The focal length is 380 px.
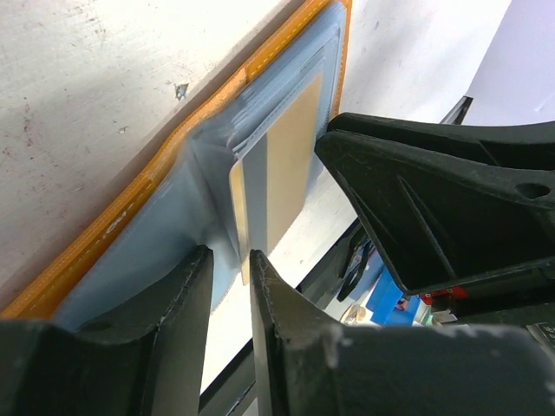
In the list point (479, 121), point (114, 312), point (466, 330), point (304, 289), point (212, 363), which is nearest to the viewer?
point (466, 330)

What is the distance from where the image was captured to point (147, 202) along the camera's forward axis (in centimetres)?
10.8

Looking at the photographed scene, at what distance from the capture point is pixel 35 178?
3.05 inches

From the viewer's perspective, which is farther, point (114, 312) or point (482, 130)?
point (482, 130)

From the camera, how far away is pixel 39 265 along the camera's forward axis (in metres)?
0.09

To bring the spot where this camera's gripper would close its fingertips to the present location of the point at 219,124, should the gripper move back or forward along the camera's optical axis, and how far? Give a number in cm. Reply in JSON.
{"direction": "back", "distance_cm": 3.3}

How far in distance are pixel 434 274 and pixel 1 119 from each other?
0.17 meters

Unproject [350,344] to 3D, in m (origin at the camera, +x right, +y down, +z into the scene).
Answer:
(0.006, 0.012, 0.032)

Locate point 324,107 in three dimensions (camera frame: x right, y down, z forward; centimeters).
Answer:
(2.0, -4.5, 16.9)

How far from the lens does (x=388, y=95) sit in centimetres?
26.9

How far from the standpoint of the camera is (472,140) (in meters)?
0.16

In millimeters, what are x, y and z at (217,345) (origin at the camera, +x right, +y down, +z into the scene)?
(-38, 85, 229)

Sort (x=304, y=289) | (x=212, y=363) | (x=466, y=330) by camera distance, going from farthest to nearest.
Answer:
(x=304, y=289)
(x=212, y=363)
(x=466, y=330)

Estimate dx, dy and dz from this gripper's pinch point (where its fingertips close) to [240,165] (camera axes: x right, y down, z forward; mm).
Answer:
(7, -33, -20)

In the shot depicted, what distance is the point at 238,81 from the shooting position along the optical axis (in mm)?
118

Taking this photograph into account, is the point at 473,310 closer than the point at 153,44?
No

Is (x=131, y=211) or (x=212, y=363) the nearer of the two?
(x=131, y=211)

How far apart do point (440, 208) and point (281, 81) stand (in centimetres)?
8.3

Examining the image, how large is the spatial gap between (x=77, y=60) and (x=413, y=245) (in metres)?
0.15

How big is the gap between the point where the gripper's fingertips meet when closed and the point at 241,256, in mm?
25

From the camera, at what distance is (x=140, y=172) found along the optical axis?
0.340ft

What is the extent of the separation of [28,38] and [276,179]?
11.1 cm

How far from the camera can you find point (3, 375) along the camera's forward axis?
0.092 feet

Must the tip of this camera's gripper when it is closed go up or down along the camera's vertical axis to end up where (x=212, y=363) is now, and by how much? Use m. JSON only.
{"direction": "down", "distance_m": 0.082}

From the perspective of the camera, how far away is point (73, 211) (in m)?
0.09

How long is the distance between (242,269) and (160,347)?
12.6cm

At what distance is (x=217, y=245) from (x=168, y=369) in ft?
0.28
